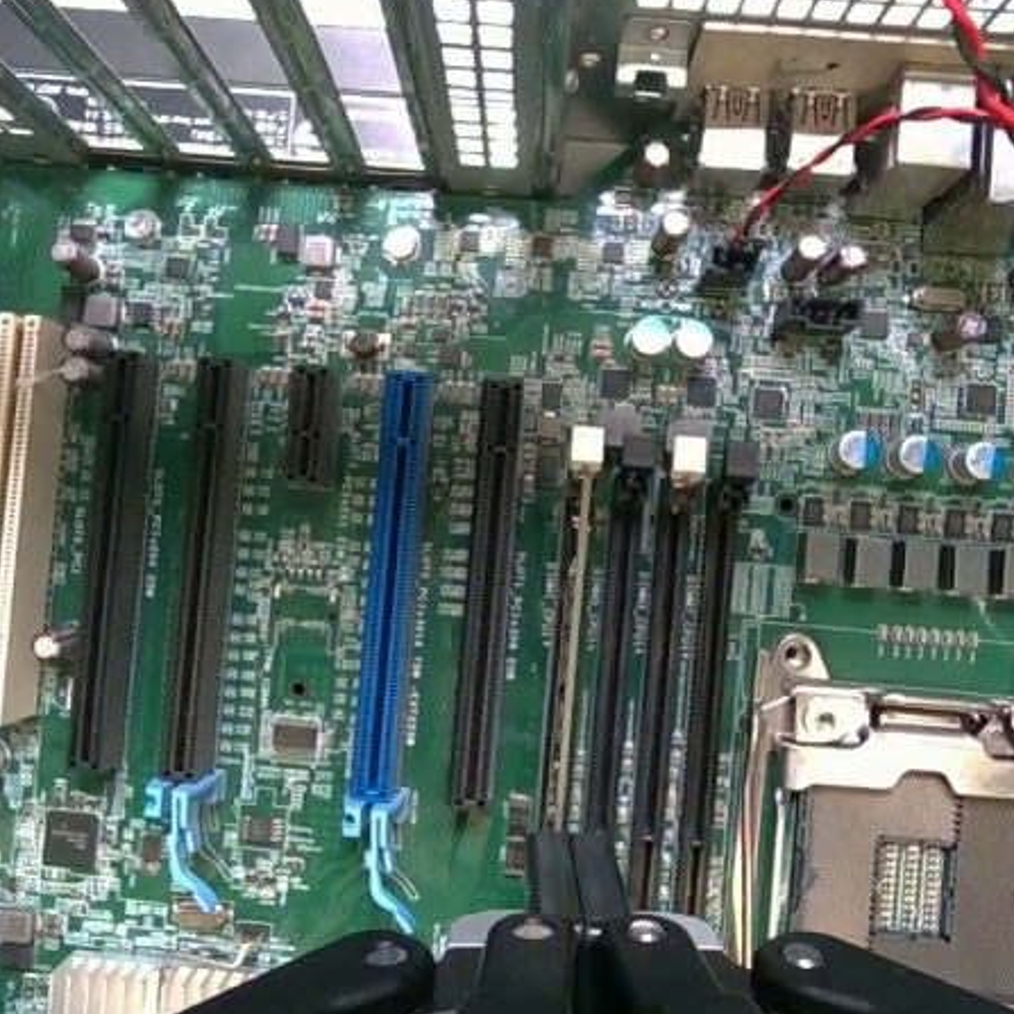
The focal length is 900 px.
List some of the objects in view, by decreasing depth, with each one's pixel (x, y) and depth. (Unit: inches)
1. black memory slot: [624, 536]; 7.6 in
2. black expansion slot: [491, 563]; 7.6 in
3. cylindrical capacitor: [80, 264]; 7.5 in
4. black memory slot: [708, 683]; 7.5 in
5. black memory slot: [121, 475]; 7.5 in
6. black expansion slot: [203, 606]; 7.5 in
7. cylindrical capacitor: [851, 452]; 7.4 in
8. cylindrical capacitor: [910, 457]; 7.4 in
9. cylindrical capacitor: [981, 461]; 7.4 in
10. cylindrical capacitor: [672, 230]; 7.3 in
11. cylindrical capacitor: [808, 252]; 7.3 in
12. cylindrical capacitor: [849, 262]; 7.3 in

